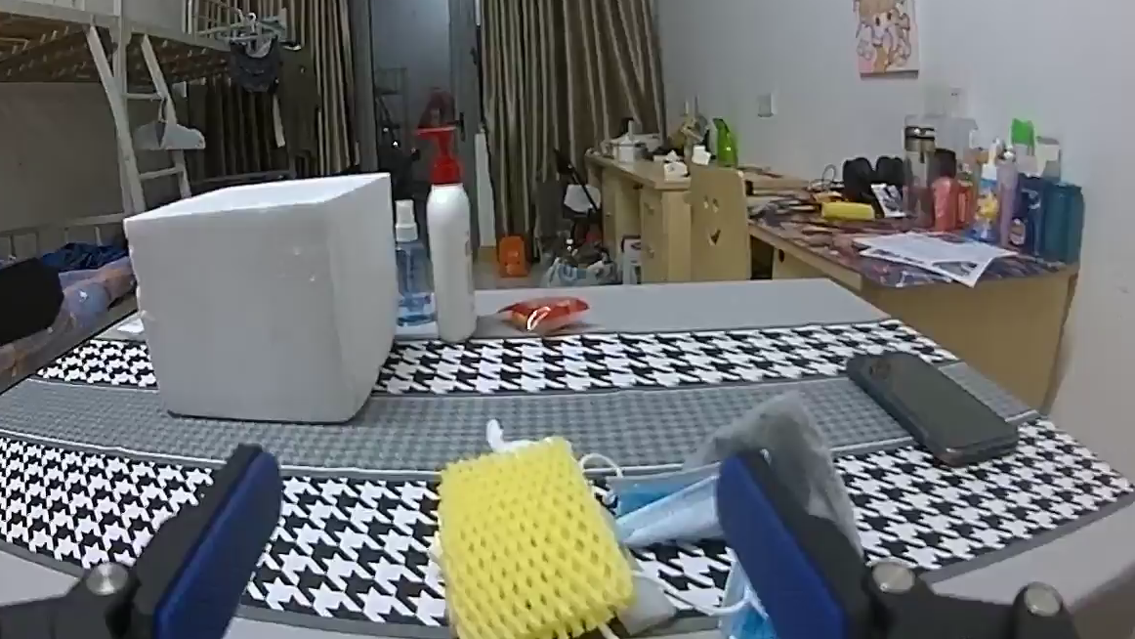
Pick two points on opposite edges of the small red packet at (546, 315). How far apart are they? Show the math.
Actual size ≈ 7.8 cm
Edge pixels: (506, 319), (585, 312)
Size in pixels = √((585 − 506)² + (319 − 312)²) = 79 px
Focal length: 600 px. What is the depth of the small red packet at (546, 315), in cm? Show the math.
Distance from the camera = focal length × actual size / size in pixels = 600 × 7.8 / 79 = 59.2 cm
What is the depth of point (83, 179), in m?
2.727
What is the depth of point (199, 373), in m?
0.411
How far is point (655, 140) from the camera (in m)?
3.094
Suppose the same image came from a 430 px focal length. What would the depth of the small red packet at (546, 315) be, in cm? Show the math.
Distance from the camera = focal length × actual size / size in pixels = 430 × 7.8 / 79 = 42.5 cm
